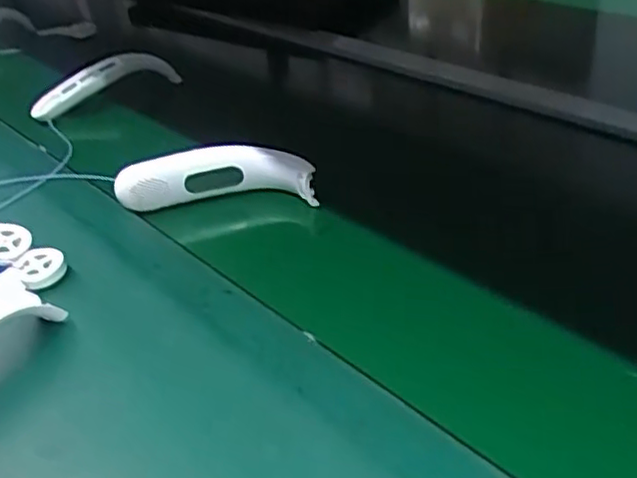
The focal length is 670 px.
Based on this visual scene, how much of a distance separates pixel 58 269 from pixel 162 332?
132 millimetres

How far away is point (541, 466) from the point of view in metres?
0.50

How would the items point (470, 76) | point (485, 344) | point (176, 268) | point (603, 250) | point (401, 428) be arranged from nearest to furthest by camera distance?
point (401, 428) → point (485, 344) → point (176, 268) → point (470, 76) → point (603, 250)

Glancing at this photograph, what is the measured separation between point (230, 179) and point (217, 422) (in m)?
0.29

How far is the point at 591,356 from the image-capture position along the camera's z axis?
47.3cm

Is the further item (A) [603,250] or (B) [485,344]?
(A) [603,250]

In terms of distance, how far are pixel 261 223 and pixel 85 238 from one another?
0.581 ft

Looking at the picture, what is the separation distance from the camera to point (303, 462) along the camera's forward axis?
1.398 ft

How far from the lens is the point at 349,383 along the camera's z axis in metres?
0.46

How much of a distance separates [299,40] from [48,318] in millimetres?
632

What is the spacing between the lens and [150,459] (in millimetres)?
446

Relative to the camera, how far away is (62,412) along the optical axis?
19.38 inches

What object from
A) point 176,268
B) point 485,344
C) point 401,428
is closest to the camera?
point 401,428

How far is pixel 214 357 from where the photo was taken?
505 millimetres

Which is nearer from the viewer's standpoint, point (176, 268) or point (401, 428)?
point (401, 428)

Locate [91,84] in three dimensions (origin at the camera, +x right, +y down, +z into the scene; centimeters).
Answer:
(-32.1, -21.9, 93.7)

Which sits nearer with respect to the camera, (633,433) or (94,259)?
(633,433)

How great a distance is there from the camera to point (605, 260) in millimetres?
1146

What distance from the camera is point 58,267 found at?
1.950 feet

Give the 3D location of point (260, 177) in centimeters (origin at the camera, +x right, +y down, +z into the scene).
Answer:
(-5.9, -6.2, 67.4)

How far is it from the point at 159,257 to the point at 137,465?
0.707ft

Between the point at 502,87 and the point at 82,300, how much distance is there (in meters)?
0.51

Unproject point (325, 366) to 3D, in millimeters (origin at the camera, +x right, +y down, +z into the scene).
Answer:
(5, 90, 473)
